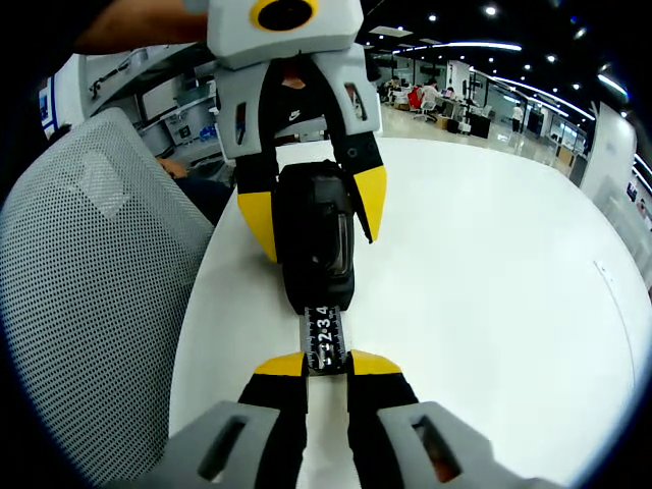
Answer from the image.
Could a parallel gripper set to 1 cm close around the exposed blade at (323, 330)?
No.

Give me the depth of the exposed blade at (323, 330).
12.7 cm.

